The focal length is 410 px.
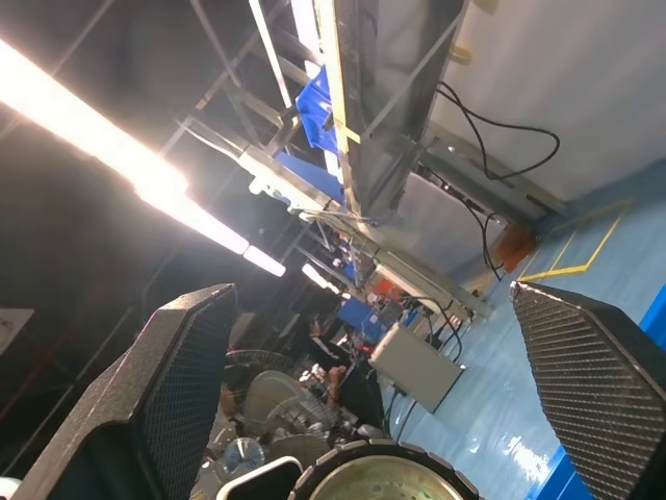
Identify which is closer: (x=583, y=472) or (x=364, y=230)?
(x=583, y=472)

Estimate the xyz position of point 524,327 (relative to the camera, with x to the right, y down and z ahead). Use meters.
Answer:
(0.050, 0.019, 0.102)

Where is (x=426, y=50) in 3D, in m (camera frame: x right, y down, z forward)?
(0.163, -0.322, 0.659)

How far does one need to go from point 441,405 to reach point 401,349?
0.184 meters

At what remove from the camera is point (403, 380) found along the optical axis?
0.884 metres

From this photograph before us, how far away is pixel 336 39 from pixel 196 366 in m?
0.436

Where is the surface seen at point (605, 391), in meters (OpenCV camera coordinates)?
(0.050, 0.025, 0.072)

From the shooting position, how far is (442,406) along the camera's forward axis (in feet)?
3.050

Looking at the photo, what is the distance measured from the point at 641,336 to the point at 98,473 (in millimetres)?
90

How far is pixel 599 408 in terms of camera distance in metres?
0.073

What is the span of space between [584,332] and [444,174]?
1.118m

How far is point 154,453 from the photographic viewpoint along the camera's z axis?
2.44 inches

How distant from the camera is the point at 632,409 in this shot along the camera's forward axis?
2.60 inches

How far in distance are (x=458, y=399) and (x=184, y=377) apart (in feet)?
2.987

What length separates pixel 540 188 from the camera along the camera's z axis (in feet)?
3.265

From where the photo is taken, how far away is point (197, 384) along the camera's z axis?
7.8 centimetres

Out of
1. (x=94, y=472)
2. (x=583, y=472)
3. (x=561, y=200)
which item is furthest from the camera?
(x=561, y=200)

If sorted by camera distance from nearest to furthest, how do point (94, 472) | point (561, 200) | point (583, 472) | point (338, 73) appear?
point (94, 472)
point (583, 472)
point (338, 73)
point (561, 200)

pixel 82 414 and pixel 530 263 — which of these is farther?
pixel 530 263

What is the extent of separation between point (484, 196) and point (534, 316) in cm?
112.0

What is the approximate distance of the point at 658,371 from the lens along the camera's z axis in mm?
64

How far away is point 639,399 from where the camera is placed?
2.54 inches

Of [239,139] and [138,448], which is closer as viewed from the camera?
[138,448]
